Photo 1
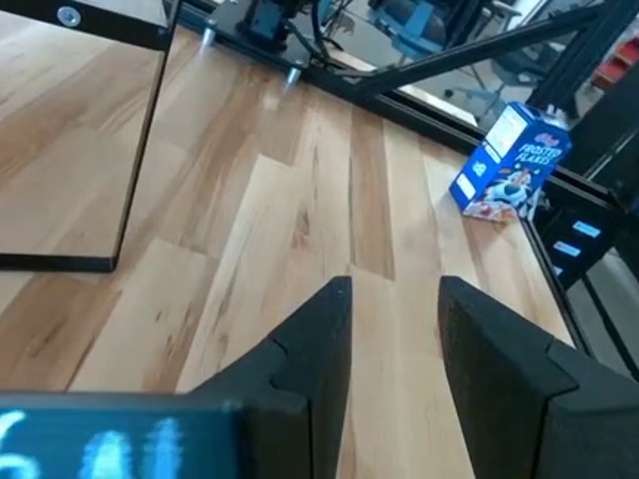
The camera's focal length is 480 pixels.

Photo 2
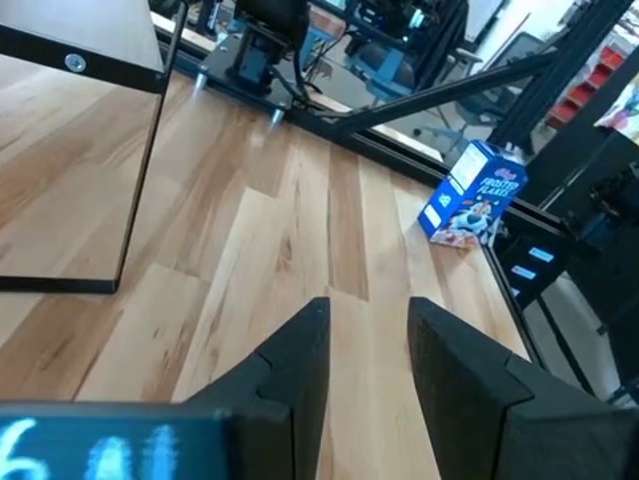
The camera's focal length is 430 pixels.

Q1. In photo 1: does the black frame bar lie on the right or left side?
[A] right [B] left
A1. [B]

